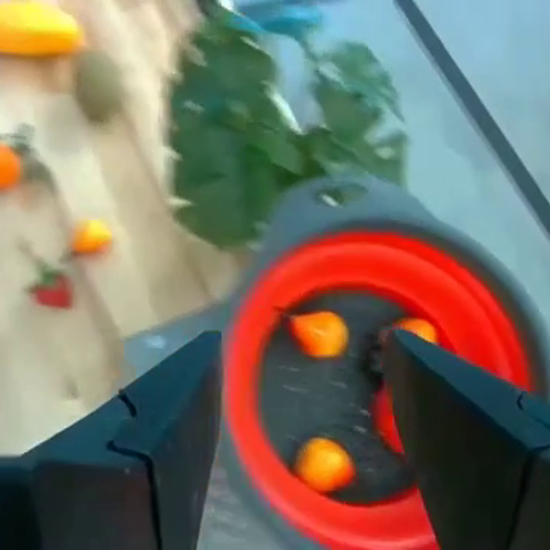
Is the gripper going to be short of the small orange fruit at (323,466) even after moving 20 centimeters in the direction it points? no
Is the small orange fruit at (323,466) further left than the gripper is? no
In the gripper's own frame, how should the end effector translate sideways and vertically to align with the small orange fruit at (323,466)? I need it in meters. right 0.022, down 0.158
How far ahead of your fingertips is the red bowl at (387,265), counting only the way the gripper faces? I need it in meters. 0.213
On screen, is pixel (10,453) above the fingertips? no
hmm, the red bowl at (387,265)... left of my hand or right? right
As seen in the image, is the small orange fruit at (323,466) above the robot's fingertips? no
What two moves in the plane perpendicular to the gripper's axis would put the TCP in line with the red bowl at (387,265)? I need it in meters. right 0.067, down 0.054
